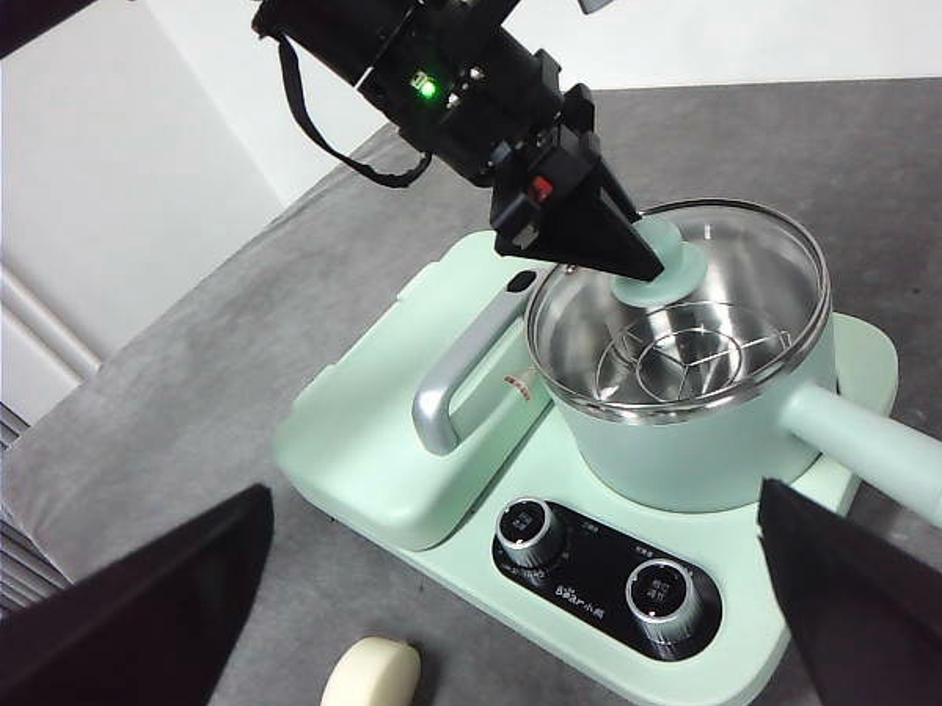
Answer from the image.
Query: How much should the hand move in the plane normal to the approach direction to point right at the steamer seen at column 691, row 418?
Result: 8.0 centimeters right, 8.1 centimeters down
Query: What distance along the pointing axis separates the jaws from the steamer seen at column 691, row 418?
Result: 18.4 centimeters
